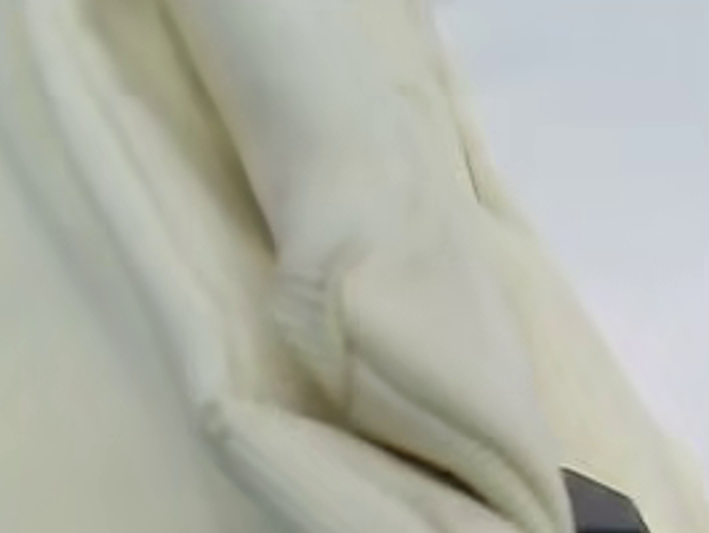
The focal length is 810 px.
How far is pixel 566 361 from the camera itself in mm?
151

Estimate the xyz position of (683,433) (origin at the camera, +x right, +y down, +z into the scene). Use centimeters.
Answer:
(6.1, 3.0, 14.2)

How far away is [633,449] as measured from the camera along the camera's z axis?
13.6cm

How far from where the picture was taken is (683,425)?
0.469 feet

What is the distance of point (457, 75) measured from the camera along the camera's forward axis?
0.228 m

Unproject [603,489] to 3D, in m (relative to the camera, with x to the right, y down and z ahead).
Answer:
(0.022, 0.020, 0.068)

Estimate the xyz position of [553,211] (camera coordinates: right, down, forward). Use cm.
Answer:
(4.5, -1.3, 18.8)

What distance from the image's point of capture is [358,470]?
0.060 meters

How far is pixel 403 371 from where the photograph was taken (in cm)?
6.6

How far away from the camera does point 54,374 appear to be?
184 millimetres

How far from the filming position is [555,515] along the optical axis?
63 millimetres

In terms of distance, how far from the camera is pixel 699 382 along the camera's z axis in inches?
5.83
